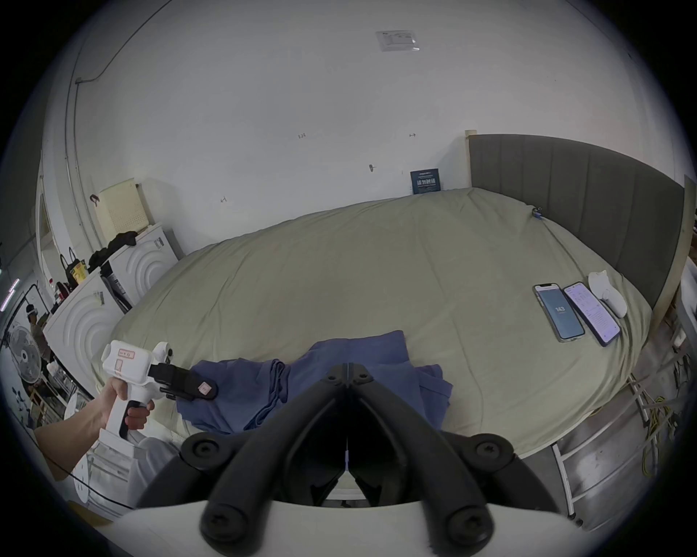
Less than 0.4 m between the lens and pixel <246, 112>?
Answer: No
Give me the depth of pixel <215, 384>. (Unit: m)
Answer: 0.268 m
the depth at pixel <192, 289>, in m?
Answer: 0.682 m
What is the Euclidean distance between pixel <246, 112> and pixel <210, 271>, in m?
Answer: 0.949 m
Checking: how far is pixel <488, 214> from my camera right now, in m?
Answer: 0.600 m
